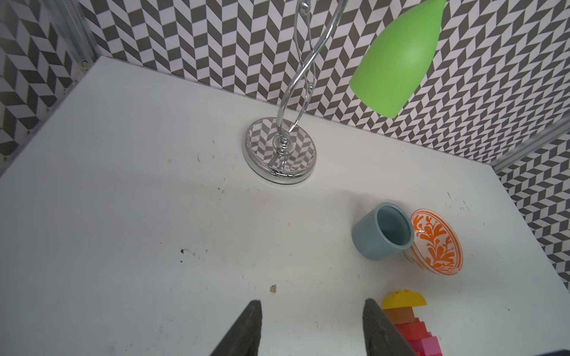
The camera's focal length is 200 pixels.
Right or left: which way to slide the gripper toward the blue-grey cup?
right

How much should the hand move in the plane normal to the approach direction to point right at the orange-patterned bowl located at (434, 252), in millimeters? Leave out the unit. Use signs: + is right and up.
[258, -190]

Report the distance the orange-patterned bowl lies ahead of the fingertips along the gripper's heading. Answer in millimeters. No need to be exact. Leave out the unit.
239

